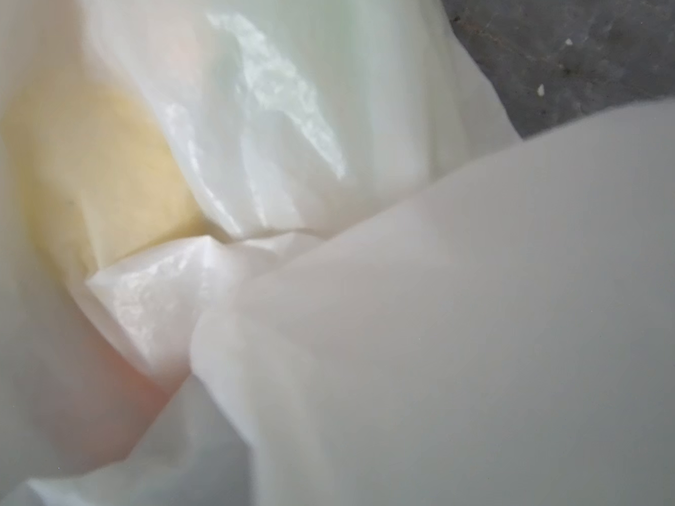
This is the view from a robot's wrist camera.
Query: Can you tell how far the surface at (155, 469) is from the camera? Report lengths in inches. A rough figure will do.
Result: ~3 in
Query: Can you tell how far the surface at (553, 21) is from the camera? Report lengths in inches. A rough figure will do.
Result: ~6 in
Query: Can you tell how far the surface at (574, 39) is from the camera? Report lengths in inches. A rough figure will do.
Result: ~6 in
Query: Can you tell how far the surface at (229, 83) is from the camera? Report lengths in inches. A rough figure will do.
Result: ~3 in
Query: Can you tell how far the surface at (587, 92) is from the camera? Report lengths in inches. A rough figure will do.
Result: ~6 in
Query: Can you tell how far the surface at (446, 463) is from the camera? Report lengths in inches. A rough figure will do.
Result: ~4 in
